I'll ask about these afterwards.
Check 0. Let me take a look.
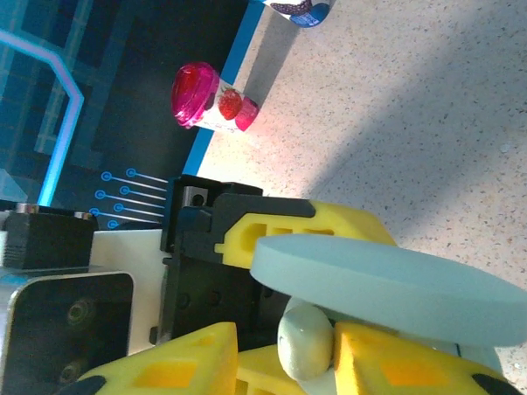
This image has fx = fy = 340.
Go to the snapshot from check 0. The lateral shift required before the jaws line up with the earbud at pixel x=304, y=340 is 0.005 m to the right.
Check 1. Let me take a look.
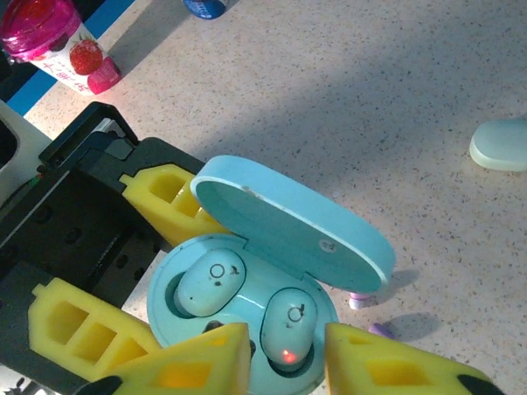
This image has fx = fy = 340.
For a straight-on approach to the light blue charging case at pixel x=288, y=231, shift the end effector 0.001 m to the right and 0.024 m up.
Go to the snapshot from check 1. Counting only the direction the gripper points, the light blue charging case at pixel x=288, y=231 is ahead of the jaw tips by 0.019 m.
